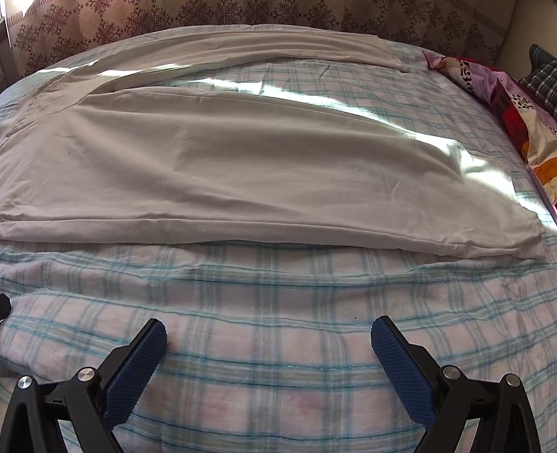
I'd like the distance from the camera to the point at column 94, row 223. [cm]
15.2
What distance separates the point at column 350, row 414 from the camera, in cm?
8.6
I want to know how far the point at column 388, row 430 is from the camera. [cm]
7.9
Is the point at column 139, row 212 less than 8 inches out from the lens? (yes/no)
Yes.
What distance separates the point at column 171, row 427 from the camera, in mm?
77
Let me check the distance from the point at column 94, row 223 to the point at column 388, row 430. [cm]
22.1
